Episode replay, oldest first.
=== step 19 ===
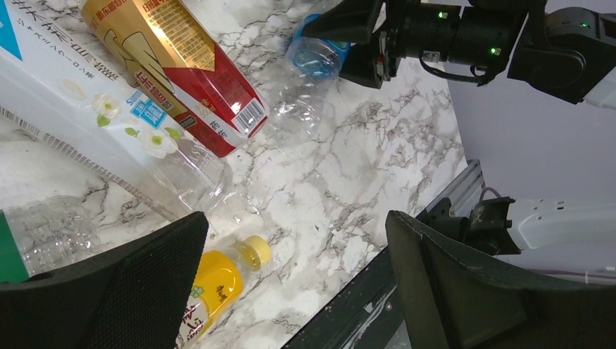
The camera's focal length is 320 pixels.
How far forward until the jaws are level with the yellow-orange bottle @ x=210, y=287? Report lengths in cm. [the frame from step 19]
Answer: 0.8 centimetres
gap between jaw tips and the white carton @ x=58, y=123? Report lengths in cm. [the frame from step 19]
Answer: 15.3 centimetres
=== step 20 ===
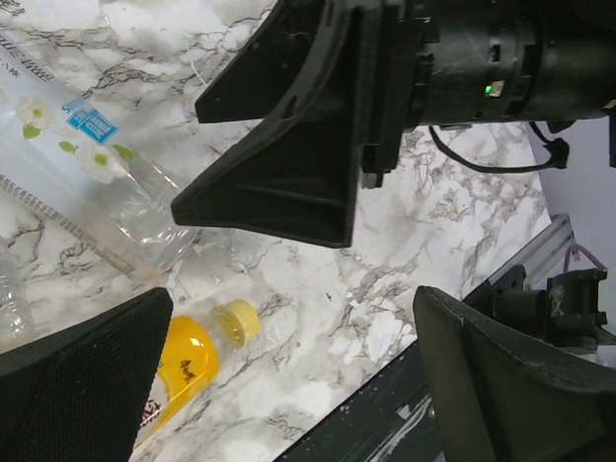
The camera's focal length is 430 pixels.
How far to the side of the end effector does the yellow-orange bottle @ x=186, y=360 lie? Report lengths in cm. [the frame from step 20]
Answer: 6.5 centimetres to the left
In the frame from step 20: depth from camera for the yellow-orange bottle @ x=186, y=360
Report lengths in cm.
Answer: 24.6 centimetres
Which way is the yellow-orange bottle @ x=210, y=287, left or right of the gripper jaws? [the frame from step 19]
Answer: Left
